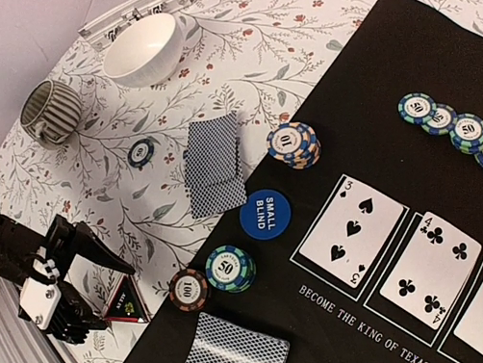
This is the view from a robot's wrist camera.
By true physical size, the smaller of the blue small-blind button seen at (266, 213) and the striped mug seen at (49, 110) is the blue small-blind button.
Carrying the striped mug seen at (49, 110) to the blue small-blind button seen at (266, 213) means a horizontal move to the right in the frame.
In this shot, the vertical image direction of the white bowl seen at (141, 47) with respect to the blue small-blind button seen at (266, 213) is up.
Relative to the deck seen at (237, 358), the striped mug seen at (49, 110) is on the left in the image.
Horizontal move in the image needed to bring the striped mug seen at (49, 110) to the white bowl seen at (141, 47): right.
